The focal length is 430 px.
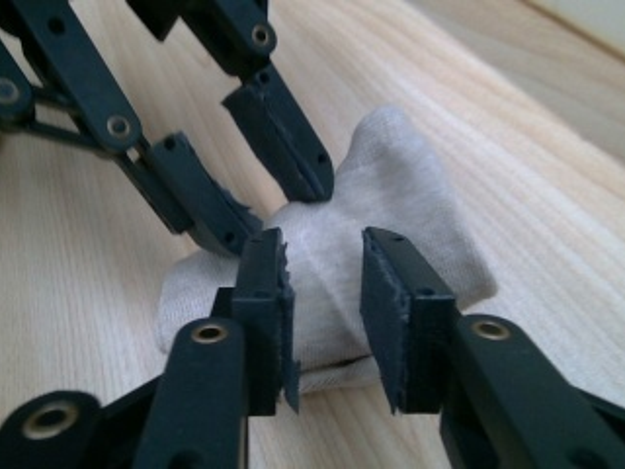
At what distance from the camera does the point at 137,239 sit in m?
0.162

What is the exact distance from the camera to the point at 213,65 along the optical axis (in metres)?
0.216

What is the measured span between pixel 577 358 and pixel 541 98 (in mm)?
107

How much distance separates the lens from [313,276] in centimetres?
10.6

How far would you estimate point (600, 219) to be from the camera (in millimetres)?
145

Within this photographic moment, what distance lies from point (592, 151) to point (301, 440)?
0.471 feet

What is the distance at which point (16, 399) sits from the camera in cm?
13.2

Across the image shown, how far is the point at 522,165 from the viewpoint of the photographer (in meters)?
0.161

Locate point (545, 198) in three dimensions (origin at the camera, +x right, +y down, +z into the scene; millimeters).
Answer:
(81, -13, 152)

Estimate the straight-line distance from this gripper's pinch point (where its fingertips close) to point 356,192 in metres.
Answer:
0.020

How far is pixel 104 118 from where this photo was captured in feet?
0.303

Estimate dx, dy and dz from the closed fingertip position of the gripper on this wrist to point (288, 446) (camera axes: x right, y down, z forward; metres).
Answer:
(-0.009, 0.052, 0.005)

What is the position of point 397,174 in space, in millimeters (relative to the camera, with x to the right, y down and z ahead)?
(19, -13, 97)

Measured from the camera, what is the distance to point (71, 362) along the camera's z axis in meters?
0.137

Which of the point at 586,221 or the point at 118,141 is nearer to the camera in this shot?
the point at 118,141

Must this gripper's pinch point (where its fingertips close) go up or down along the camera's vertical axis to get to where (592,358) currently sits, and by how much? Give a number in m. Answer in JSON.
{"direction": "down", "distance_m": 0.028}

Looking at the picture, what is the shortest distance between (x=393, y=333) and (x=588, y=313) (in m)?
0.087

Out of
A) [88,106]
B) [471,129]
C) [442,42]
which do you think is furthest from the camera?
[442,42]

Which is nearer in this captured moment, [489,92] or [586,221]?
[586,221]

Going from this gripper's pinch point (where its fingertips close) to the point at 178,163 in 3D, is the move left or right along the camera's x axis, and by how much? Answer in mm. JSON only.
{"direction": "left", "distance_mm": 34}

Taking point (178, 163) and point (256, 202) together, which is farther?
point (256, 202)

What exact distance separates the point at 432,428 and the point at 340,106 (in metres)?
0.132

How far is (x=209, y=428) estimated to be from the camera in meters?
0.045

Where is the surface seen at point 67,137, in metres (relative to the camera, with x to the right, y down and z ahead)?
(-0.056, -0.022, 0.093)

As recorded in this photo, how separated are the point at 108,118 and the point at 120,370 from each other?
83 mm

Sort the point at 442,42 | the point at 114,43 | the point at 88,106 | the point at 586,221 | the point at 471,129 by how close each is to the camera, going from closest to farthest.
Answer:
the point at 88,106 < the point at 586,221 < the point at 471,129 < the point at 442,42 < the point at 114,43

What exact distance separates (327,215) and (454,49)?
12.9 centimetres
